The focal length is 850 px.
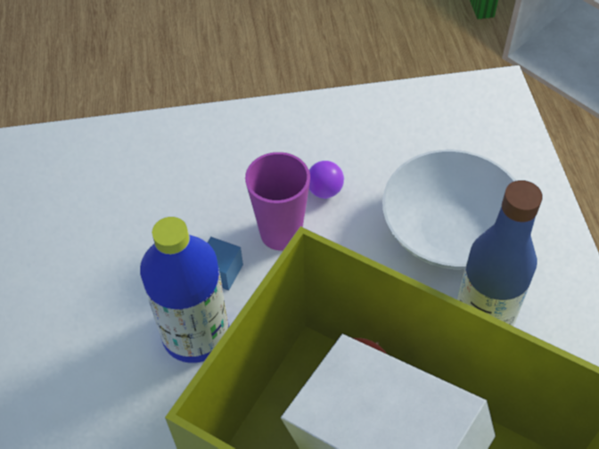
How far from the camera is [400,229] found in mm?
915

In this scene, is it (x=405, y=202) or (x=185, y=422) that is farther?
(x=405, y=202)

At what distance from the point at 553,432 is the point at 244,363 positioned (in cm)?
28.4

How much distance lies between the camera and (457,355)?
0.745 metres

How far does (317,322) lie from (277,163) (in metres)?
0.169

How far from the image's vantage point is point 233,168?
0.990 meters

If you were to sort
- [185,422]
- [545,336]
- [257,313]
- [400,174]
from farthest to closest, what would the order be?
[400,174]
[545,336]
[257,313]
[185,422]

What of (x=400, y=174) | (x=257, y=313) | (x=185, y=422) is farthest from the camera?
(x=400, y=174)

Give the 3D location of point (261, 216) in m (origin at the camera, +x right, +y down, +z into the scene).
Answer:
(-0.039, -0.008, 0.871)

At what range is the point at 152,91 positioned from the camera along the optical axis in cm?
192.8

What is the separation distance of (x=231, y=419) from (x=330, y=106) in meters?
0.433

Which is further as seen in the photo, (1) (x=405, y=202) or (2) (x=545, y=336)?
(1) (x=405, y=202)

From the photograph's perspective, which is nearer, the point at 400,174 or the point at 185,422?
the point at 185,422

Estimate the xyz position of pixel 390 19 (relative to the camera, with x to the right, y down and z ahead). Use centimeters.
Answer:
(22.1, -49.7, 205.2)

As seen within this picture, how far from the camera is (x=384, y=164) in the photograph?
3.247 feet

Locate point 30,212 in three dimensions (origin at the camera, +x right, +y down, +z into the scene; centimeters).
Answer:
(-30.0, -1.3, 96.0)

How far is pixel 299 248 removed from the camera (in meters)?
0.739

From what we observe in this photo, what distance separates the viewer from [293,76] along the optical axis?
6.390 feet

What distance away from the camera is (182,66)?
1.972m

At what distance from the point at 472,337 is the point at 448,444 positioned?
0.456 feet

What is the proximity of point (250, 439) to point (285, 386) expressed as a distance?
0.063 metres

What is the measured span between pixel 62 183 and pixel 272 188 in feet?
0.829

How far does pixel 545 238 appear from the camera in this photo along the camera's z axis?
0.926m
